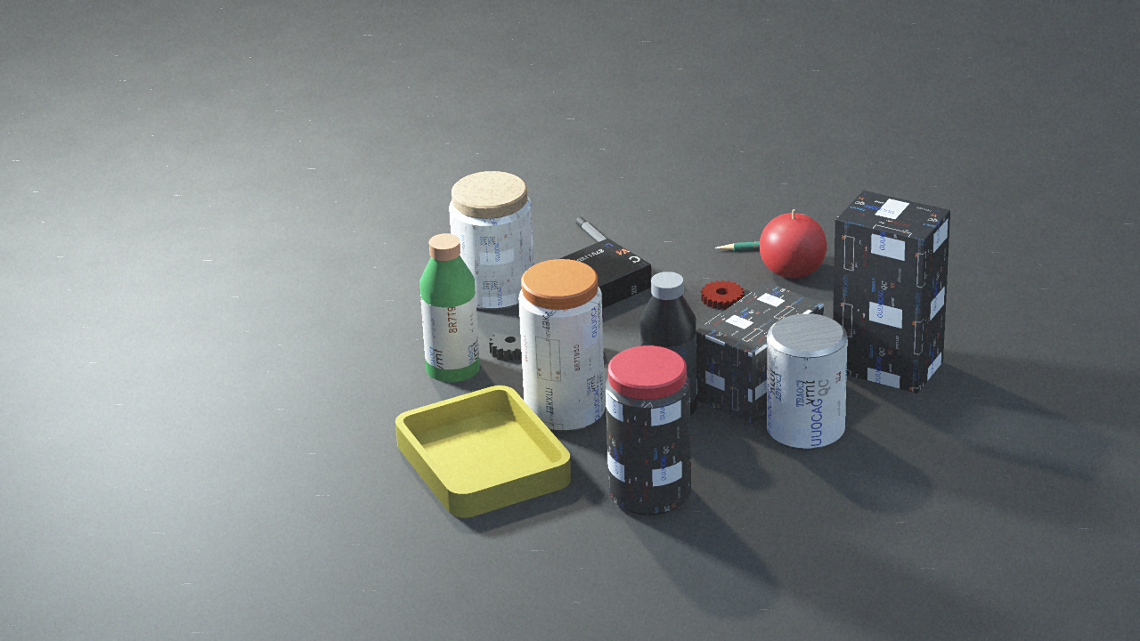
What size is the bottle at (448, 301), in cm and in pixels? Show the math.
Actual span ≈ 15.1 cm
Edges: (444, 234), (453, 381)
Apparent span = √((453 - 444)² + (381 - 234)²) = 147 px
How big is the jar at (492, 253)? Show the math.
Actual span ≈ 14.1 cm
Edges: (488, 171), (495, 309)
Apparent span = √((495 - 488)² + (309 - 171)²) = 138 px
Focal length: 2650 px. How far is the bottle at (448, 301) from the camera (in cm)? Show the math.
Distance = focal length · actual span / apparent span = 2650 · 15.1 / 147 = 272.2 cm
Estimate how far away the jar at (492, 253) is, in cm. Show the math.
Distance = focal length · actual span / apparent span = 2650 · 14.1 / 138 = 270.8 cm
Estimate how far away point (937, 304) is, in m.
2.550
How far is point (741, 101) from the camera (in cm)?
309.9
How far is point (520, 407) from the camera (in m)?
2.518
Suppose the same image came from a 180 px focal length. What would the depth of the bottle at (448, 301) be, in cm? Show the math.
Distance = focal length · actual span / apparent span = 180 · 15.1 / 147 = 18.5 cm
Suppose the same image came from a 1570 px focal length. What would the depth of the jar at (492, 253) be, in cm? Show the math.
Distance = focal length · actual span / apparent span = 1570 · 14.1 / 138 = 160.4 cm
